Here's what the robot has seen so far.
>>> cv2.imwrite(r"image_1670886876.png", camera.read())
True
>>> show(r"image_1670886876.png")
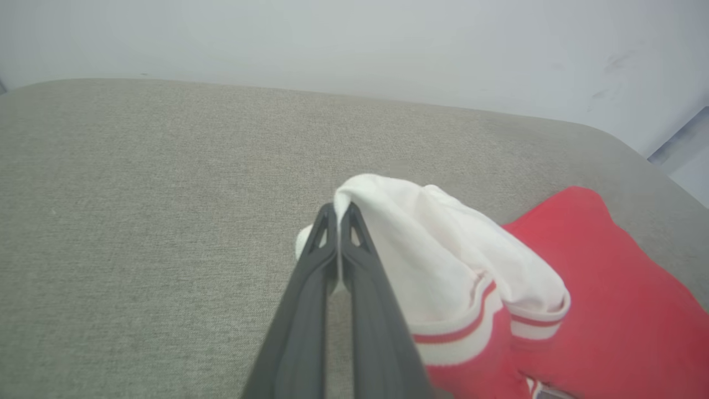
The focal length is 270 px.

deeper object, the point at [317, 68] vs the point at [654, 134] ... the point at [654, 134]
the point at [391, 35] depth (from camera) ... 21 inches
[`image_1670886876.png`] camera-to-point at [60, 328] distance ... 6 inches
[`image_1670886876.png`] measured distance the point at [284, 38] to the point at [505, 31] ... 18 inches
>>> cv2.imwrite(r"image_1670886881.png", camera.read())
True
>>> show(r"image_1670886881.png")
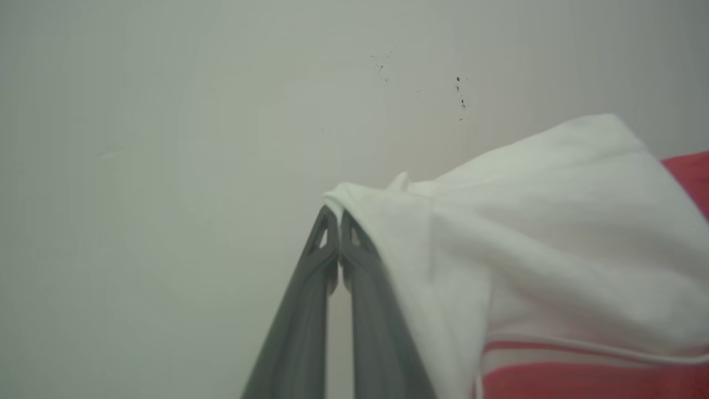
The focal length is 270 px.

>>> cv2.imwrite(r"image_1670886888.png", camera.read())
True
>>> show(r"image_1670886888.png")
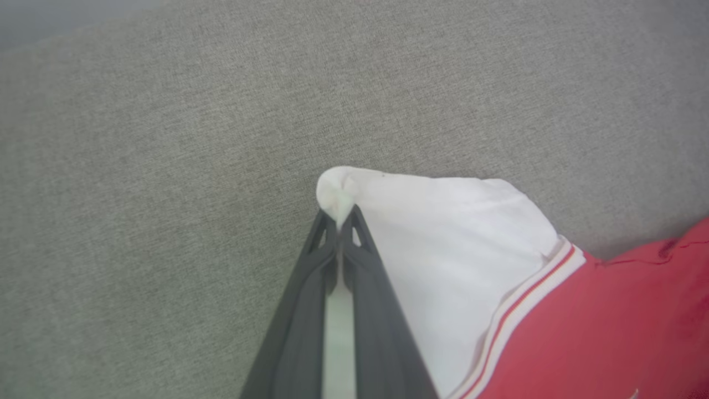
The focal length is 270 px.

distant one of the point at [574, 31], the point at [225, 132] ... the point at [574, 31]
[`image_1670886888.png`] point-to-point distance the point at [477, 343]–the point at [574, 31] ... 9 inches
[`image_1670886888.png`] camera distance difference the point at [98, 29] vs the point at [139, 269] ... 1 inch
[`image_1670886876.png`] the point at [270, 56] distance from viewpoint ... 21 inches
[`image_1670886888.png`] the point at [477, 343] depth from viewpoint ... 6 inches
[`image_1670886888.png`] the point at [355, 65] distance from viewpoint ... 7 inches
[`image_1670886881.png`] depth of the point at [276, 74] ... 12 inches
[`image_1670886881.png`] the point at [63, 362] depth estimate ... 12 inches
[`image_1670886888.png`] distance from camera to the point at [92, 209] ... 6 inches
